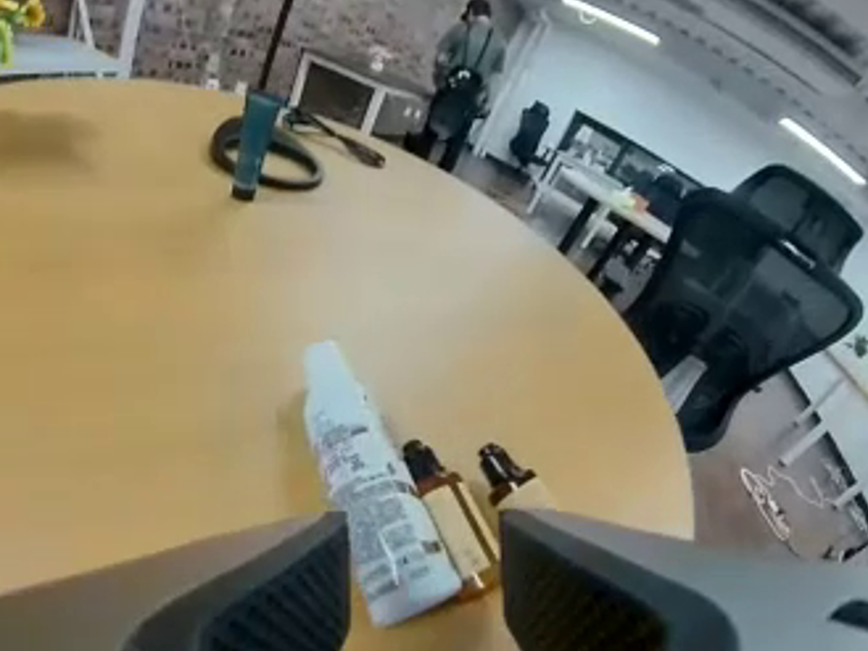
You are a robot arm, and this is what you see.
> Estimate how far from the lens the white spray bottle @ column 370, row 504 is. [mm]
156
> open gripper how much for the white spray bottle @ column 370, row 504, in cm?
4
